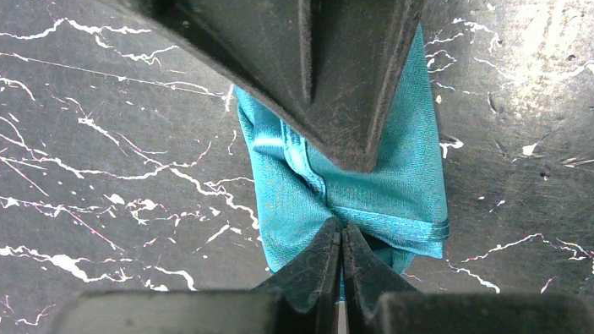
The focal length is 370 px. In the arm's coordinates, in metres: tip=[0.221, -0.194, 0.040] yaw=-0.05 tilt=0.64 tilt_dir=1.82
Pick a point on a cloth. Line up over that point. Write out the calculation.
Cloth: at (389, 199)
Going straight down, the gripper lands at: (354, 203)
Gap right in the image: about 0.018 m
Gap up in the image: about 0.012 m
Image right, in the arm's axes = (cos(yaw), sin(yaw)) = (cos(-0.05), sin(-0.05)) = (0.999, -0.050)
Image up, in the arm's axes = (-sin(yaw), cos(yaw)) = (0.050, 0.999)
Move = gap right * image right + gap up * image up = 0.018 * (0.999, -0.050) + 0.012 * (0.050, 0.999) = (0.019, 0.011) m
New position = tip + move = (0.221, -0.194) + (0.019, 0.011) = (0.240, -0.183) m
Distance to move = sqrt(0.019^2 + 0.011^2) = 0.022 m
Already lined up (within 0.02 m)? 0.022 >= 0.02, so no
